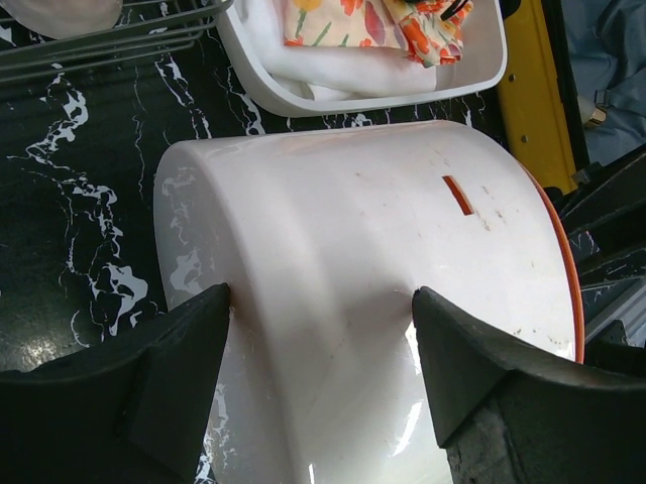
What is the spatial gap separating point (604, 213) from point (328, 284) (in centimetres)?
17.7

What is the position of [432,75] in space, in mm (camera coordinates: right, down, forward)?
(124, -195, 447)

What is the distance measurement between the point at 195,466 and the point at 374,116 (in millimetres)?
431

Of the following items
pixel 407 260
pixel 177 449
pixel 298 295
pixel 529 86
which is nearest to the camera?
pixel 177 449

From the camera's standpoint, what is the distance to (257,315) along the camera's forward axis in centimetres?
12.6

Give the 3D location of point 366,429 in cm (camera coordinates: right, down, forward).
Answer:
(1.5, 6.4, 13.6)

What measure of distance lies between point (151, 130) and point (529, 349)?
34.7 centimetres

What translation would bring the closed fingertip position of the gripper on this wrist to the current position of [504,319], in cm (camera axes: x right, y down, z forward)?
(8.1, 1.3, 2.4)

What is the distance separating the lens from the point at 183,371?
10.2 centimetres

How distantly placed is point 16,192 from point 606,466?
0.367 meters

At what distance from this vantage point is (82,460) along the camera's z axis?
0.064 metres

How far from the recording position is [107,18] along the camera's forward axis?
0.299 metres

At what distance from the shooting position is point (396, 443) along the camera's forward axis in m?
0.144

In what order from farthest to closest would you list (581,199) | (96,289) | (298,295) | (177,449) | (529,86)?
1. (529,86)
2. (96,289)
3. (581,199)
4. (298,295)
5. (177,449)

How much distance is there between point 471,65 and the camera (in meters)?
0.498

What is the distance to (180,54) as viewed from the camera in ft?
1.186

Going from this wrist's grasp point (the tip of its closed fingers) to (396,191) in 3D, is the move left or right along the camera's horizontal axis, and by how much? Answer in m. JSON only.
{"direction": "right", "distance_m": 0.032}

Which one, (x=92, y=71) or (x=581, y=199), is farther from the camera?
(x=92, y=71)

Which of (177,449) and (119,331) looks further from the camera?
(119,331)

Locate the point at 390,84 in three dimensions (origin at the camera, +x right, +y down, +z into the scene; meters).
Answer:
(0.069, -0.169, 0.409)

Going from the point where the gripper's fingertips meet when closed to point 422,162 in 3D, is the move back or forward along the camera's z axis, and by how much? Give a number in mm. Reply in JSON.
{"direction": "forward", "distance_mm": 36}

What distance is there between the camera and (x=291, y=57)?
0.355 metres

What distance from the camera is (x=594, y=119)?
645 millimetres

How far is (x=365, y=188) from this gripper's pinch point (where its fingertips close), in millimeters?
49

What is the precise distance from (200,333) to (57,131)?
286 mm

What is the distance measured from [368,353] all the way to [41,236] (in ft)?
0.936

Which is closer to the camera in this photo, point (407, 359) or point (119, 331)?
point (407, 359)
